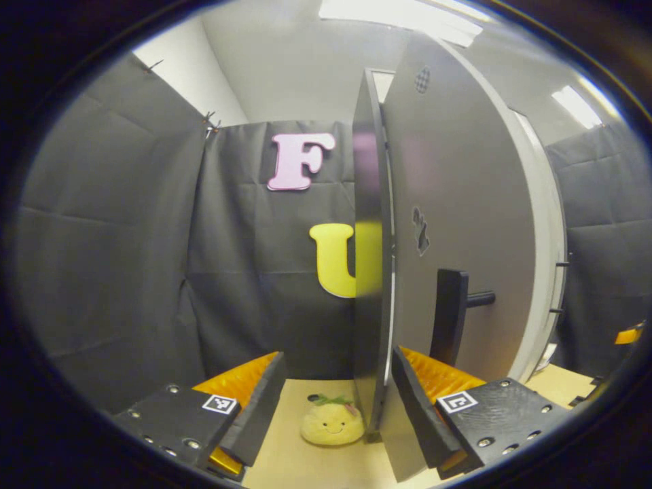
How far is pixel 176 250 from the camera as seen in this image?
2.263ft

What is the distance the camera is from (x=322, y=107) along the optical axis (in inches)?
76.81

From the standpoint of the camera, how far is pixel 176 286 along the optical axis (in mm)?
659

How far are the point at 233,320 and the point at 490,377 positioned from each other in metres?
0.86

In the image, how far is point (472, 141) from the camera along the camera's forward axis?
0.442ft

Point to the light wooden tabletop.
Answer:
(305, 469)

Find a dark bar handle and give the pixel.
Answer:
[449, 316]

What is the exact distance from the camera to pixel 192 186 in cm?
80.2

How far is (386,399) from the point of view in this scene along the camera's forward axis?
0.30 metres

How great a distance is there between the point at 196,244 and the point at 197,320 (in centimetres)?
35.1

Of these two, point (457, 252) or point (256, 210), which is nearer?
point (457, 252)

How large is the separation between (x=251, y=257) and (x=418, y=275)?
70.0 centimetres

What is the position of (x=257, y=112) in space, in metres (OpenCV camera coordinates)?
(-0.833, -1.772, 2.033)

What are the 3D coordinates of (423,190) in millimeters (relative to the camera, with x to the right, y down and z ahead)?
(119, -76, 240)

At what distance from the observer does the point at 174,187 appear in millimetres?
692

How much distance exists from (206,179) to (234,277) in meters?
0.51

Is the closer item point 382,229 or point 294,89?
point 382,229

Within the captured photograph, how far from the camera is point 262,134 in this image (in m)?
0.92

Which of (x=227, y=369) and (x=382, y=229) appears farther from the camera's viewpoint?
(x=227, y=369)
